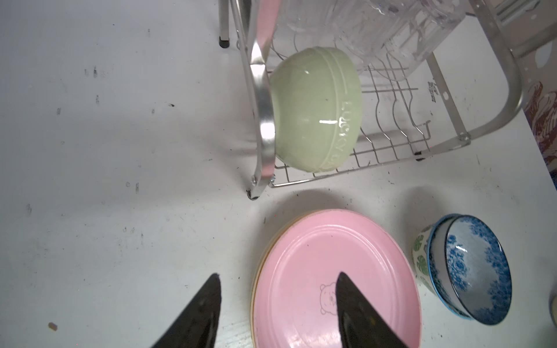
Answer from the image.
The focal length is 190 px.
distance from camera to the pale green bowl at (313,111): 6.2 inches
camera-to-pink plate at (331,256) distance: 9.9 inches
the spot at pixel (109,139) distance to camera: 9.4 inches
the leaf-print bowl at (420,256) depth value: 10.5 inches
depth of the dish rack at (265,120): 5.3 inches
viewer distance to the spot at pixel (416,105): 15.3 inches
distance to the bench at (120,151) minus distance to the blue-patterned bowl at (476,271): -1.7 inches
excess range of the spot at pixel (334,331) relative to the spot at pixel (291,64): 2.6 inches
